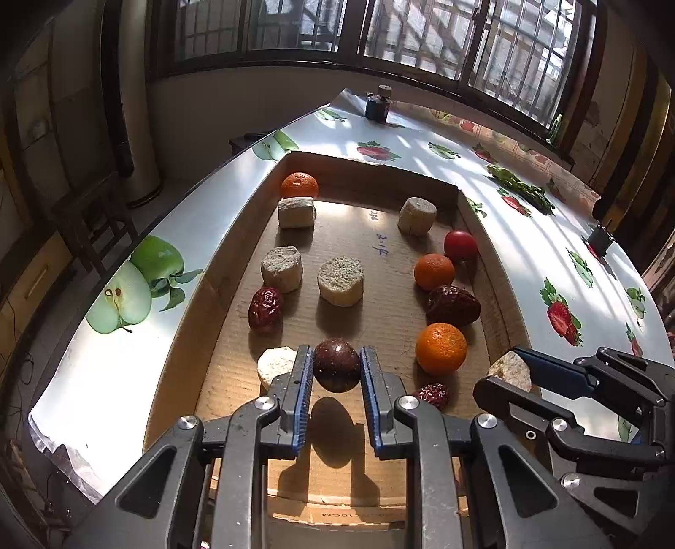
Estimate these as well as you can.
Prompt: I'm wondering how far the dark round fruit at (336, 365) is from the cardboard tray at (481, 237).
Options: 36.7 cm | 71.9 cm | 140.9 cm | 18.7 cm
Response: 18.7 cm

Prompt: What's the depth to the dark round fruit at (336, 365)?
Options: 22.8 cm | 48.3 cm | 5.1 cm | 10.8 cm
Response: 10.8 cm

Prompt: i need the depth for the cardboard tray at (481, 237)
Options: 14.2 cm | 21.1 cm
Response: 21.1 cm

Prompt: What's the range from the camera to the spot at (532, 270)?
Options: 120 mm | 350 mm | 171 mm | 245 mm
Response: 245 mm

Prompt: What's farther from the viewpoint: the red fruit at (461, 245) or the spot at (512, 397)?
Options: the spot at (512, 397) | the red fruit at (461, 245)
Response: the red fruit at (461, 245)

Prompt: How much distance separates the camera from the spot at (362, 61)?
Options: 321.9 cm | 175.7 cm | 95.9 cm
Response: 95.9 cm

